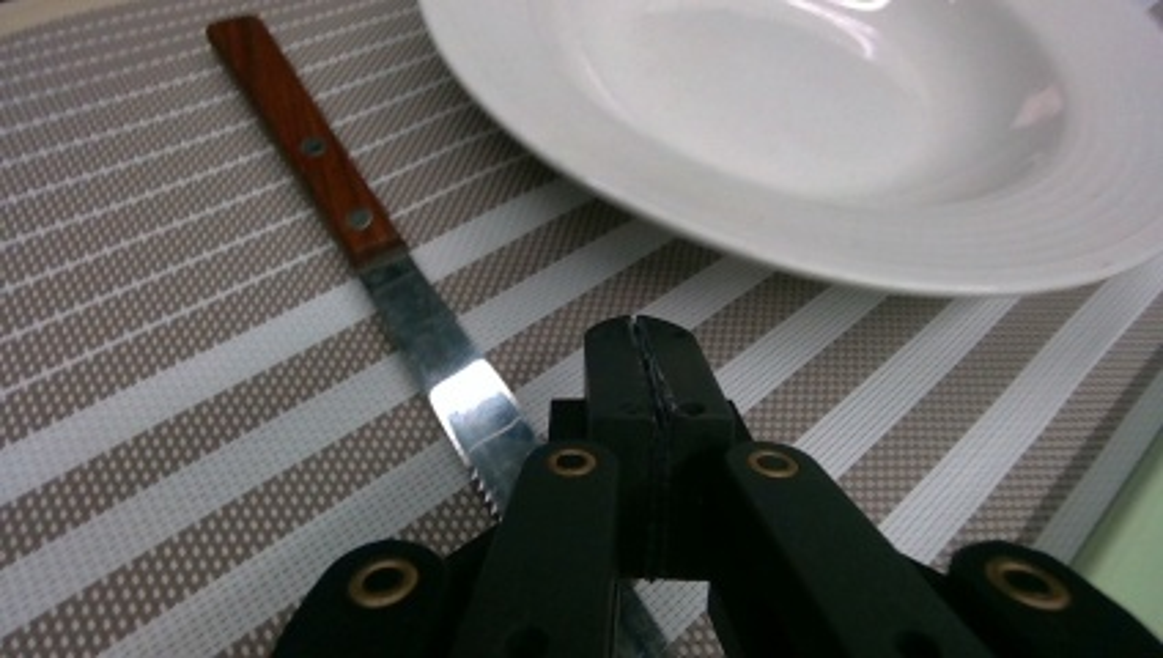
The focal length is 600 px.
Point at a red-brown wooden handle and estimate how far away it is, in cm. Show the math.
Pixel: (357, 217)
Endpoints: (283, 152), (327, 124)
Span in pixels = sqrt((327 - 283)^2 + (152 - 124)^2) = 52 px
Real span ≈ 1.3 cm
Depth = focal length * real span / span in pixels = 600 * 1.3 / 52 = 15.0 cm
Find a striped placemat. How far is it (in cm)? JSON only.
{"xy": [223, 448], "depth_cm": 11.5}
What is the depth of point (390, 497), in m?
0.114
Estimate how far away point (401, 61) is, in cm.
18.1
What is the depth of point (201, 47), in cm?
17.6
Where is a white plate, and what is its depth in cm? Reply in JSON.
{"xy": [906, 143], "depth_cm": 17.9}
